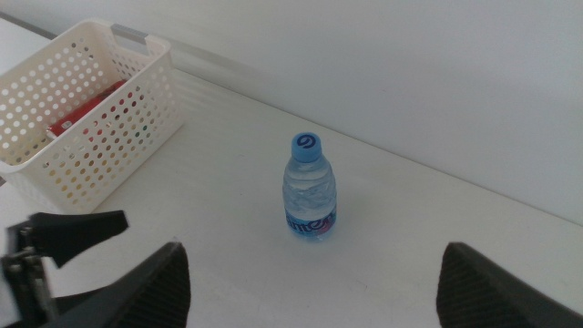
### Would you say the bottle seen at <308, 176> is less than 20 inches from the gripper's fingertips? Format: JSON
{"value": true}

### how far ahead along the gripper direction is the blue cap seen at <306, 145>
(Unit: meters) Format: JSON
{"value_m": 0.311}

